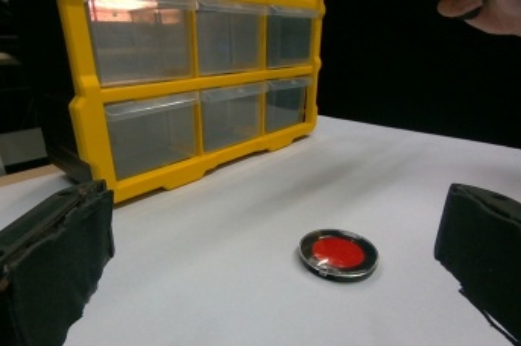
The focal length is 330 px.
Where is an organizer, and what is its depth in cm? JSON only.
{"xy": [195, 70], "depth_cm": 37.8}
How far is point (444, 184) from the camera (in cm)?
39.8
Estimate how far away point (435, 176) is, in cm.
41.7
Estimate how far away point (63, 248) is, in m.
0.071
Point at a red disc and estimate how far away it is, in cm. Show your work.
Location: (336, 249)
Endpoints: (313, 252), (363, 252)
Apparent size = 363 − 313 = 50 px
Physical size ≈ 3.9 cm
Distance from the camera = focal length × physical size ÷ apparent size = 330 × 3.9 ÷ 50 = 25.7 cm
